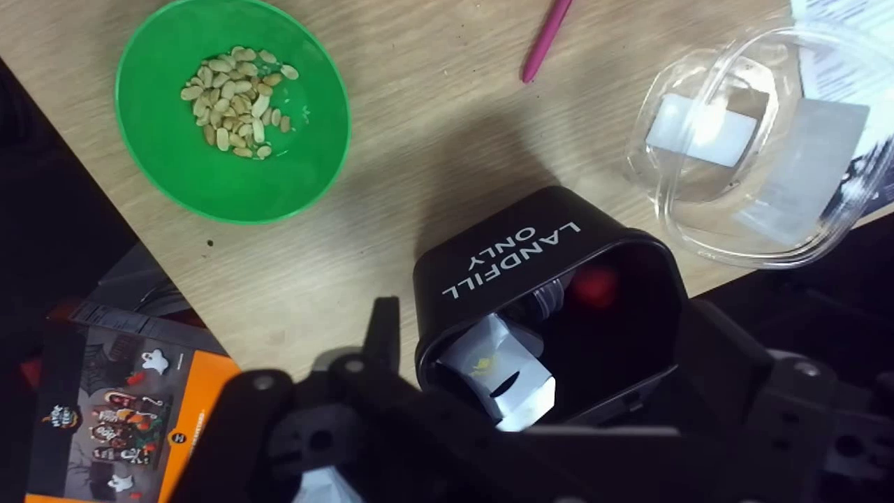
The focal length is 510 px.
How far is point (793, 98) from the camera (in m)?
0.461
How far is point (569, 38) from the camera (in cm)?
42.3
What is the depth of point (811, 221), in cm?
41.7
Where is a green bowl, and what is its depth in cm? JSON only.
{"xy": [240, 191], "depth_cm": 40.4}
